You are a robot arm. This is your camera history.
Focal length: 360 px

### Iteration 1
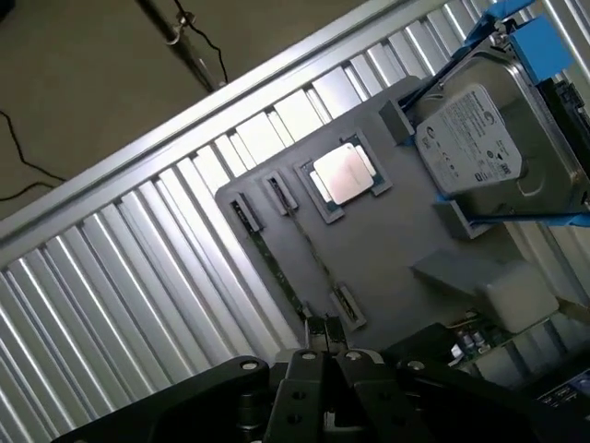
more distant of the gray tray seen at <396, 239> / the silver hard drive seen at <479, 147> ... gray tray

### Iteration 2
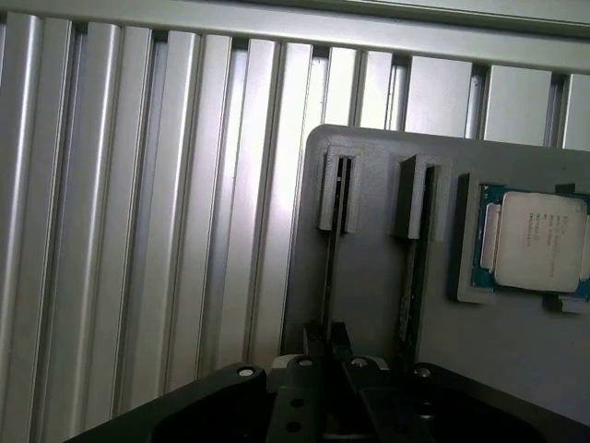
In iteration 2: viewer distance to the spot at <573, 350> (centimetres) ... 17.0
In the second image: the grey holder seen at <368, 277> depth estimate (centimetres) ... 17.1

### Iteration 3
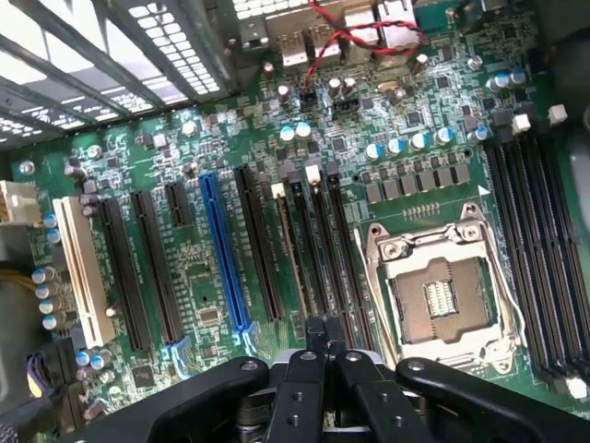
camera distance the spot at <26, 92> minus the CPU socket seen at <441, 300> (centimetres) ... -5.3
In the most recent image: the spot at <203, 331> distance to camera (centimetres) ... 21.5
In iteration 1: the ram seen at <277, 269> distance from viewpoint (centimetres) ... 30.9
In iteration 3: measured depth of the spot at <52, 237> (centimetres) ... 20.7
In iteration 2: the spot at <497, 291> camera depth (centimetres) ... 17.0
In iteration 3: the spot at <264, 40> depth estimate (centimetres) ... 18.4
